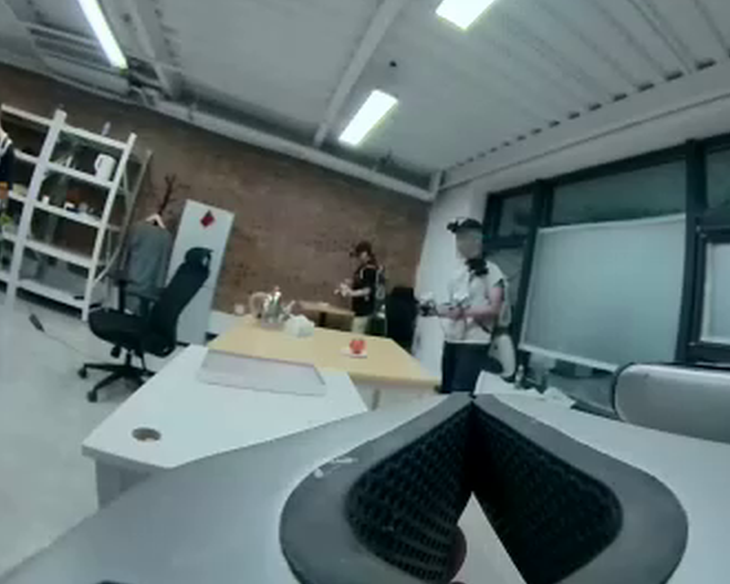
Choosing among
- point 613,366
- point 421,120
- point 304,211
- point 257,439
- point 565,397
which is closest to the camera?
point 257,439

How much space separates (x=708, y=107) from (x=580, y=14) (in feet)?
3.482

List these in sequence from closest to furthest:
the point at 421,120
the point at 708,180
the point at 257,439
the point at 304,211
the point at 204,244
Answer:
1. the point at 257,439
2. the point at 708,180
3. the point at 421,120
4. the point at 204,244
5. the point at 304,211

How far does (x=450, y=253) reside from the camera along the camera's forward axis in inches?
160.63

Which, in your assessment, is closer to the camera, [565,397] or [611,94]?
[611,94]

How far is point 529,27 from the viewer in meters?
1.472

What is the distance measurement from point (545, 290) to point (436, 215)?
214.9cm

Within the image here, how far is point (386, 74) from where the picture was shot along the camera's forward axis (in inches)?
97.67

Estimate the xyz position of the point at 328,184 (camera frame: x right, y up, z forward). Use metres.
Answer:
(-0.526, 1.409, 4.430)

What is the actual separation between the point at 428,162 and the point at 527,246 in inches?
74.33

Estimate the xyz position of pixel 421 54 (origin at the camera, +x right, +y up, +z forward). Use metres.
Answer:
(0.329, 1.750, 2.084)

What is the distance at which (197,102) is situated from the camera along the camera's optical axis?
388.6cm

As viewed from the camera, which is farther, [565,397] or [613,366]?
[565,397]

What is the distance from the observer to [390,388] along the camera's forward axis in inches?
57.79

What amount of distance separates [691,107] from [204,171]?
192.86 inches

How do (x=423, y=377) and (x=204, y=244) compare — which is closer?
(x=423, y=377)

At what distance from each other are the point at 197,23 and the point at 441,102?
2288 mm

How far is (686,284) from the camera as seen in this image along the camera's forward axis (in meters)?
1.503

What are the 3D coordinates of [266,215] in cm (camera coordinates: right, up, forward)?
(-125.8, 92.2, 425.2)

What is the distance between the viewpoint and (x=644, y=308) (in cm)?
192.1

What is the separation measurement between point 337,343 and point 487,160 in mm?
2727

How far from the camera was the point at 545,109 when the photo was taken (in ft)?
7.371

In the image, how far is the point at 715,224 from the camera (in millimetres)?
1336
